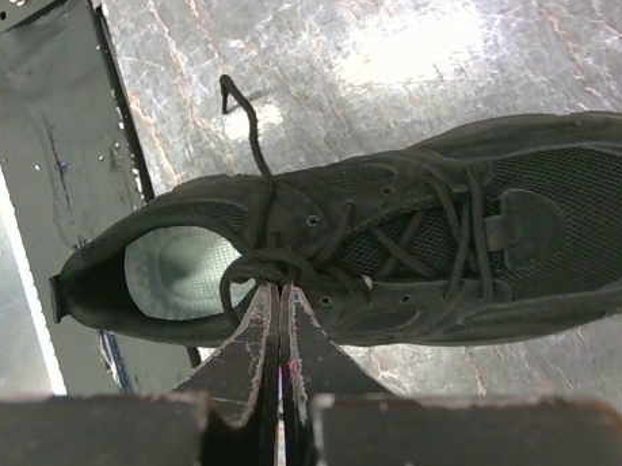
the spot at pixel (148, 41) vs the spot at pixel (615, 193) farther ... The spot at pixel (148, 41)
the spot at pixel (33, 209) vs the spot at pixel (44, 439) farther ... The spot at pixel (33, 209)
the spot at pixel (561, 38) vs the spot at pixel (447, 159) farther ... The spot at pixel (561, 38)
depth reading for the spot at pixel (138, 4) ... 32.8 centimetres
direct distance the spot at pixel (148, 41)–the spot at pixel (615, 193) ... 27.3 centimetres
real distance the spot at pixel (33, 209) to the spot at pixel (561, 38) ... 34.8 centimetres
d(the spot at pixel (44, 439), the spot at pixel (447, 159)) ... 19.0 centimetres
